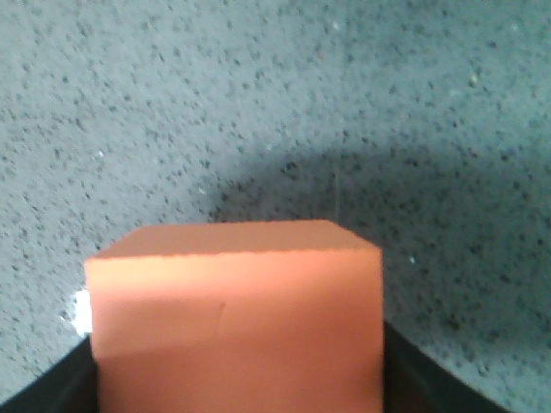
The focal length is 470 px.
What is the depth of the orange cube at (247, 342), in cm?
9.4
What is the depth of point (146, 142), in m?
0.188
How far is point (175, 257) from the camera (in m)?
0.095
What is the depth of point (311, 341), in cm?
9.6
